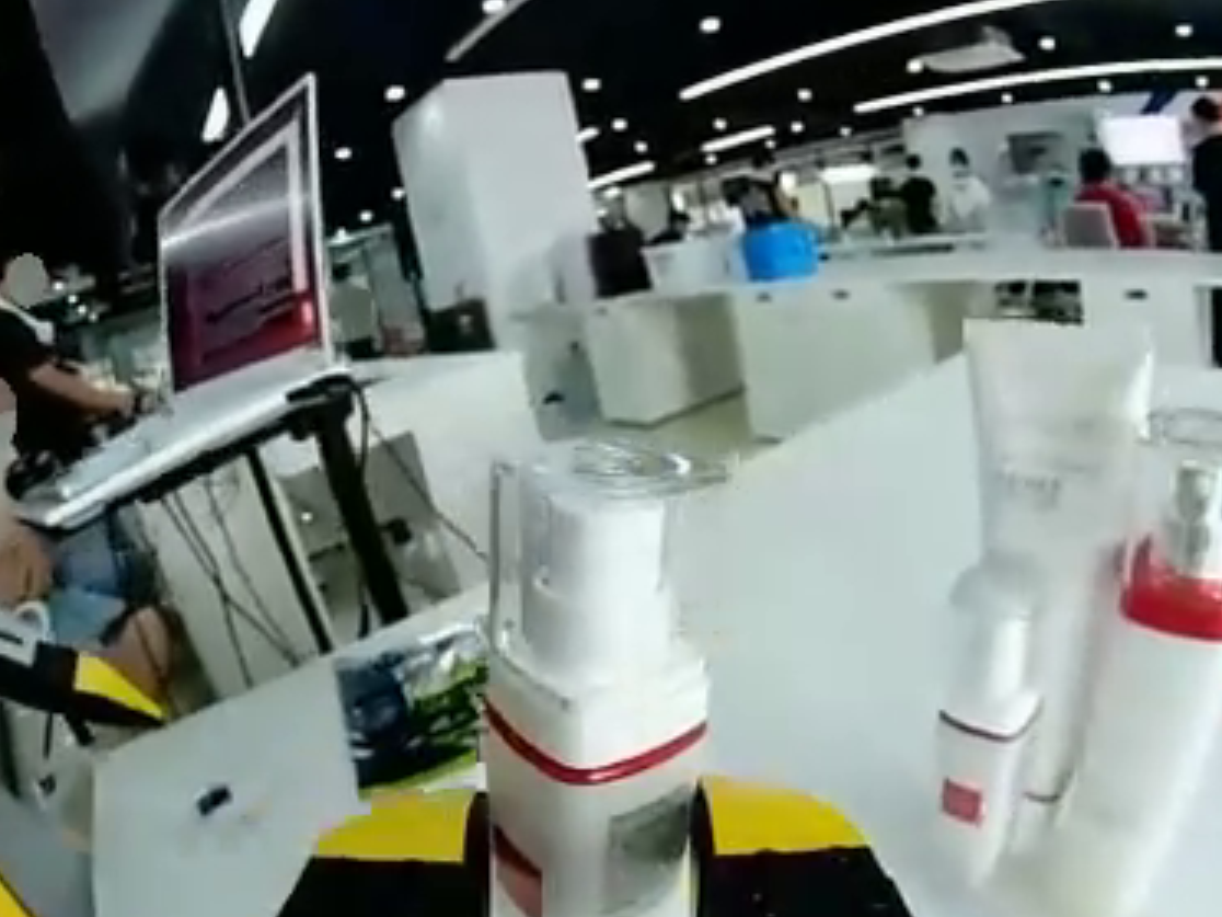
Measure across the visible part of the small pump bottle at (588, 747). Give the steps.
Actual size ≈ 3.2 cm
Edge pixels: (485, 740), (702, 756)
Size in the image = sqrt((702 - 485)^2 + (756 - 740)^2) = 218 px
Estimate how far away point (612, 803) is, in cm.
9.2
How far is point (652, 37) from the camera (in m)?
4.229
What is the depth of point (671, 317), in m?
3.745
